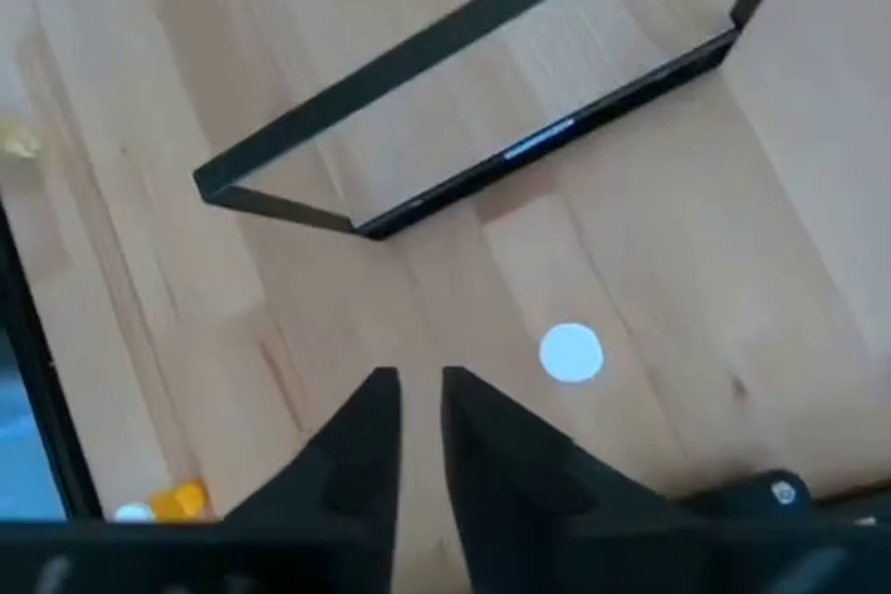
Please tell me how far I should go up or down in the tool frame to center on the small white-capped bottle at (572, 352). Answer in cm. 9 cm down
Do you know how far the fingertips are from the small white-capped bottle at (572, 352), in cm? 23 cm
